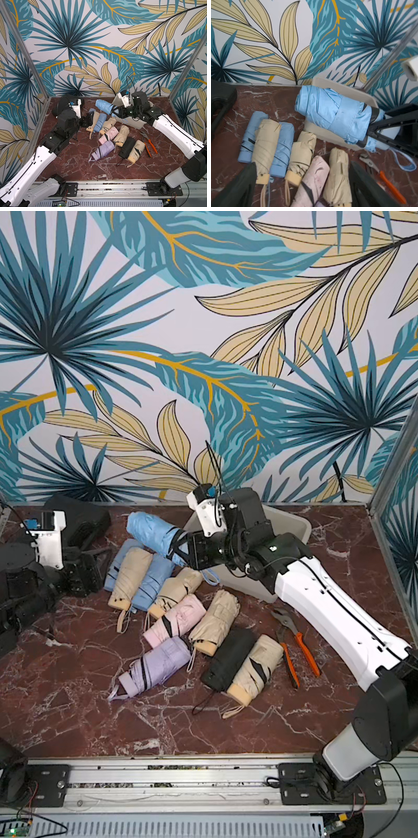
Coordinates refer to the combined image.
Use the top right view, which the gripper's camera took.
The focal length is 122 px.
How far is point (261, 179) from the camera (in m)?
0.32
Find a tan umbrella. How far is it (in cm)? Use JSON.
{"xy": [267, 140], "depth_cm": 35.8}
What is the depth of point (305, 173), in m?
0.37
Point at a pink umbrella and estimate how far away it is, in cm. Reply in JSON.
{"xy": [314, 177], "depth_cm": 35.2}
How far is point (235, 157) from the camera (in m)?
0.37
